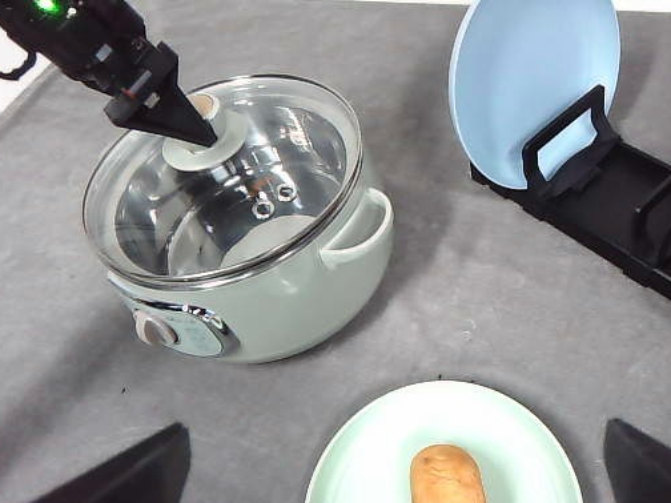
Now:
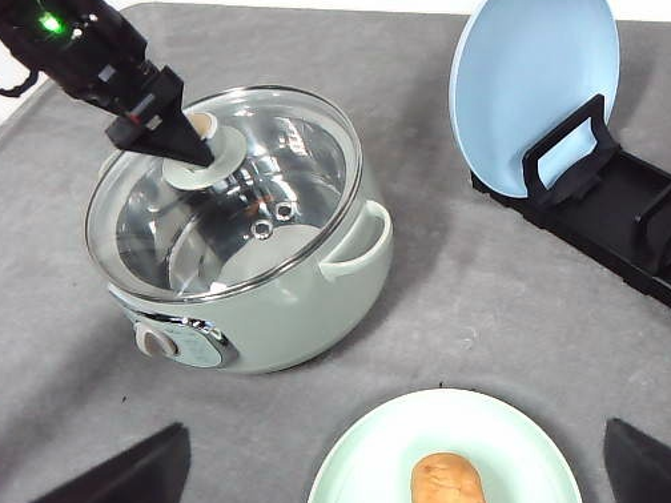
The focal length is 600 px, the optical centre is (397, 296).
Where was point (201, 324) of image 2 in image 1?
[202, 311]
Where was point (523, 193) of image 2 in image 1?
[523, 185]
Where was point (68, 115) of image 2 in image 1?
[66, 106]
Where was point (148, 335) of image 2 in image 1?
[148, 324]
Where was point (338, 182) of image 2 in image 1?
[338, 173]
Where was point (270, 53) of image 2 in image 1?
[269, 44]
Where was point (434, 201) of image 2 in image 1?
[434, 192]
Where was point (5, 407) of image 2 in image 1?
[4, 399]
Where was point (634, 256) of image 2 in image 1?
[633, 247]
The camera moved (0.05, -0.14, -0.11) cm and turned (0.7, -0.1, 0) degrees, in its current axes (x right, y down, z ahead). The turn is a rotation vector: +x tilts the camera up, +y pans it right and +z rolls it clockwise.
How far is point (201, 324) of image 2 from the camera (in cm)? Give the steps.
Match in image 1: (202, 311)
Lens distortion: small
Corrected for the turn = (202, 311) rotated by (-0.7, 0.1, 0) degrees = (203, 318)
Disparity in y = 318 - 324 = -6 px, too small to triangulate
Estimated depth: about 46.3 cm
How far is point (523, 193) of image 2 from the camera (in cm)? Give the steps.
Match in image 1: (523, 185)
Lens distortion: small
Corrected for the turn = (523, 185) rotated by (-0.7, 0.1, 0) degrees = (524, 193)
Disparity in x = 524 - 523 = 1 px, too small to triangulate
Estimated depth: about 57.4 cm
